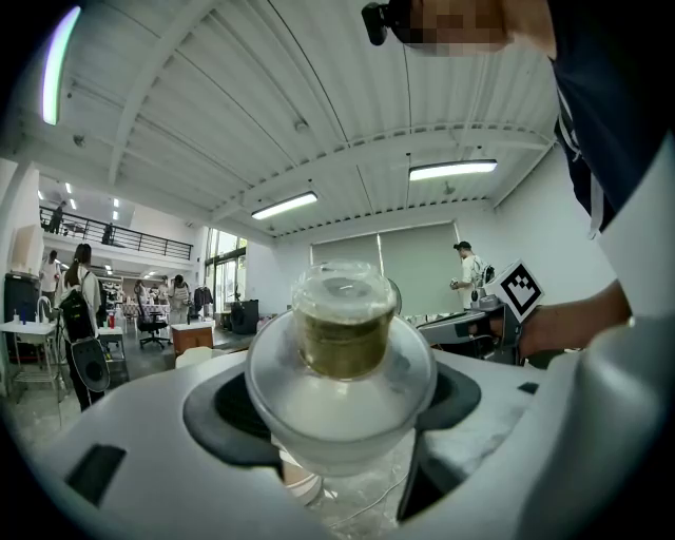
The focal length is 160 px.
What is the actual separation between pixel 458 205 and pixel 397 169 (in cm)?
209.7

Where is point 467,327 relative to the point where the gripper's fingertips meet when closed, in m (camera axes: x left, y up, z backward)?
(-0.177, -0.030, -0.074)

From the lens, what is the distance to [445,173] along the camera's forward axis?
5.300 ft

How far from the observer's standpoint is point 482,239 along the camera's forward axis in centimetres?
284.1

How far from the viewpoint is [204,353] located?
192.6 cm

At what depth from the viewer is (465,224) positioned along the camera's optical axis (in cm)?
298.9

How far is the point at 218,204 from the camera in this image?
2480mm

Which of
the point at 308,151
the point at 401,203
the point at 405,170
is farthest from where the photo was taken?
the point at 401,203

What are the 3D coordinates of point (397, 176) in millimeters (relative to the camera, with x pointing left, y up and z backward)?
(-944, 1483, -2252)

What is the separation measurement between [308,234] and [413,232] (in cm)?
269.7

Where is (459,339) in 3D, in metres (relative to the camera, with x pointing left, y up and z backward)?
(-0.175, -0.100, -0.187)

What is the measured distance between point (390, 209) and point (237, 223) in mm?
3550

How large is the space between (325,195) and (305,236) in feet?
5.656

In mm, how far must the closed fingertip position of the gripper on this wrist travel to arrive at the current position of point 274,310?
4701

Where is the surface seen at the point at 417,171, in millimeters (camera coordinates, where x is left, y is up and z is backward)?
(-957, 1187, -1636)

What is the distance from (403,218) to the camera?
3.459m

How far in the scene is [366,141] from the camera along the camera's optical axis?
1.628m

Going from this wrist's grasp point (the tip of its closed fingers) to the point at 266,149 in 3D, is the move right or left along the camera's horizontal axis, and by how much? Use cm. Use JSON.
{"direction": "left", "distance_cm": 87.3}

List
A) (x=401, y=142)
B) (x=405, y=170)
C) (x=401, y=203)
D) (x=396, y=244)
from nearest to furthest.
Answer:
(x=401, y=142)
(x=405, y=170)
(x=401, y=203)
(x=396, y=244)

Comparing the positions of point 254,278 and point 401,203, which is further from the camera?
point 254,278

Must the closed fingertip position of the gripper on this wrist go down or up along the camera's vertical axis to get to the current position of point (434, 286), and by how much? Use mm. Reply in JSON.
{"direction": "down", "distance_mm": 322}

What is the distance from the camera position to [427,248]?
3387 mm

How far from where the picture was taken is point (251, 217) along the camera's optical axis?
10.652 feet

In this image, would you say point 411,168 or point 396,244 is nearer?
point 411,168

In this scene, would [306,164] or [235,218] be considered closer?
[306,164]

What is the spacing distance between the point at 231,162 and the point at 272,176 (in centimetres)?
61.8

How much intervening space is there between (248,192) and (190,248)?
17.670ft
